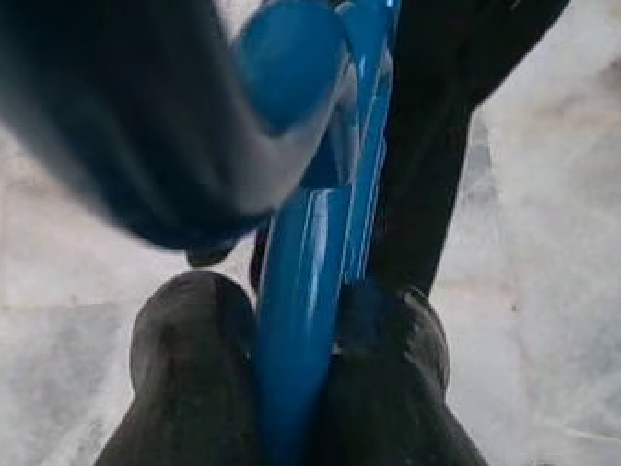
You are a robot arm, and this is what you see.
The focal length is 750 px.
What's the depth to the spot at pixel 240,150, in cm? I'd estimate 6.7 centimetres.
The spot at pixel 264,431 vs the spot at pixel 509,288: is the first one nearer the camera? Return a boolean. True
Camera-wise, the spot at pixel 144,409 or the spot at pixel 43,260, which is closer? The spot at pixel 144,409 is closer.
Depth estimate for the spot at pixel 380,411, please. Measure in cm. About 6.9 centimetres from the camera.
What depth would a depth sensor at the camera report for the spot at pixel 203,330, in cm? Somewhere near 7.4 centimetres.
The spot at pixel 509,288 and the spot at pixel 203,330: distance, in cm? About 83.0 centimetres, straight-line.
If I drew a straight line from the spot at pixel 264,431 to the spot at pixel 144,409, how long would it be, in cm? Looks like 1.4 centimetres.
